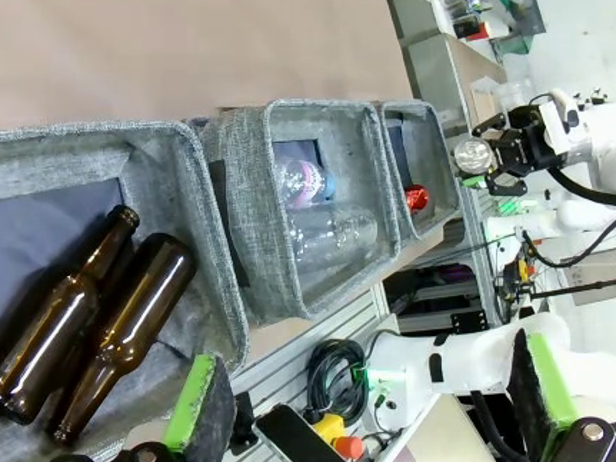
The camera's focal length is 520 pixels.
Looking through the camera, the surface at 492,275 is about two hundred one centimetres away.
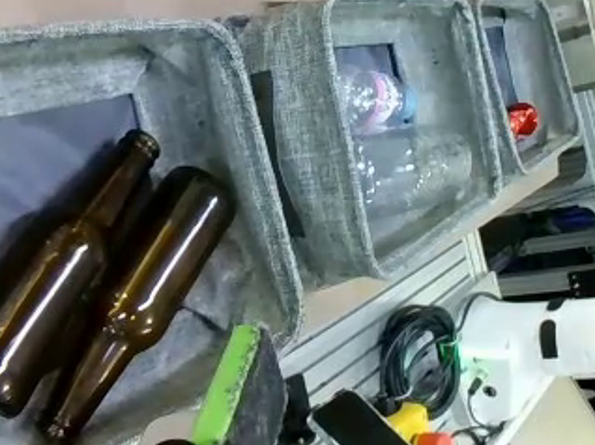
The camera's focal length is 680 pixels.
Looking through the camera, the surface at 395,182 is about sixty-nine centimetres away.
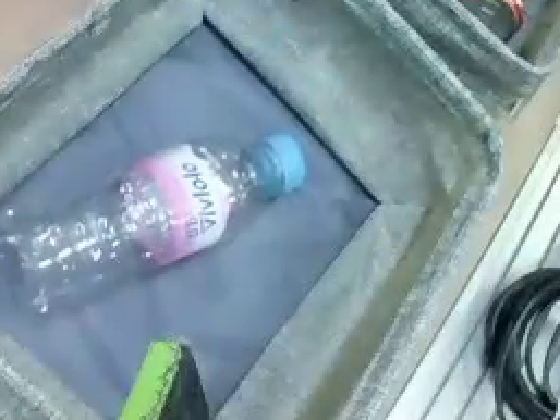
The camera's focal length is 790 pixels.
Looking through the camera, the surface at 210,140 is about forty-six centimetres away.
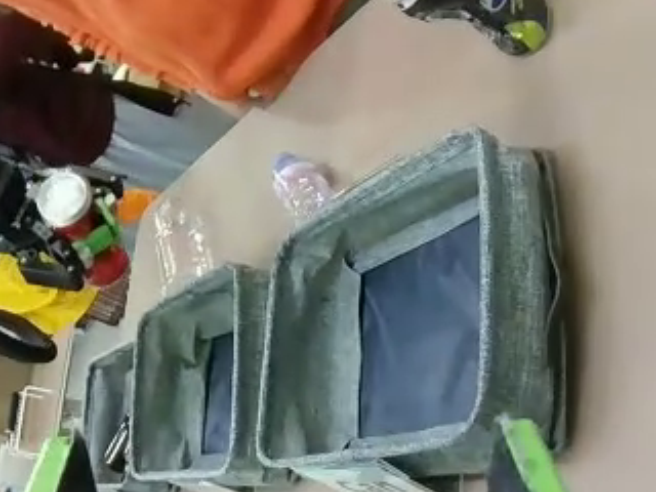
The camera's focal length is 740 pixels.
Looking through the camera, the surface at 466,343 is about fifty-five centimetres away.
